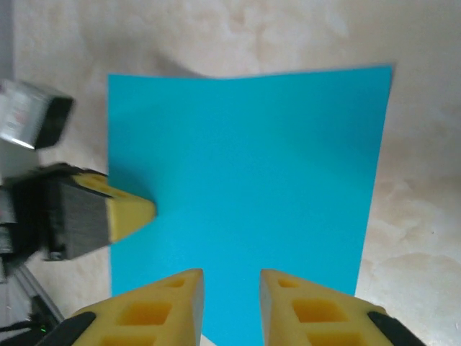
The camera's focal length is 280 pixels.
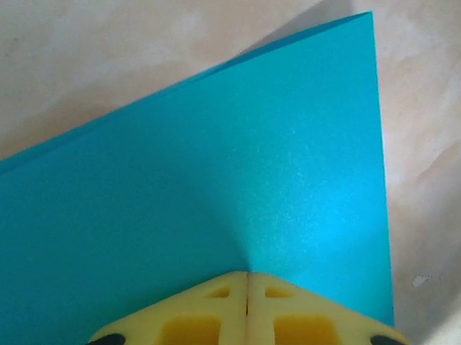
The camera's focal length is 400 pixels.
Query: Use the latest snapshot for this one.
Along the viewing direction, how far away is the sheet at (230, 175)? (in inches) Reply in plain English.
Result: The sheet at (230, 175) appears at a camera distance of 3.2 inches.
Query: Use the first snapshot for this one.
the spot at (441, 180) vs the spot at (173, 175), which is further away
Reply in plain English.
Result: Depth comparison of the spot at (441, 180) and the spot at (173, 175): the farther is the spot at (173, 175).
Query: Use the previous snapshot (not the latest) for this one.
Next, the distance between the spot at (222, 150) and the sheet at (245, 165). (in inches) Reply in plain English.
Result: Between the spot at (222, 150) and the sheet at (245, 165), the distance is 0.9 inches.
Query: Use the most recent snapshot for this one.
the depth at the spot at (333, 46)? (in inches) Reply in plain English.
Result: The spot at (333, 46) sits 3.2 inches from the camera.
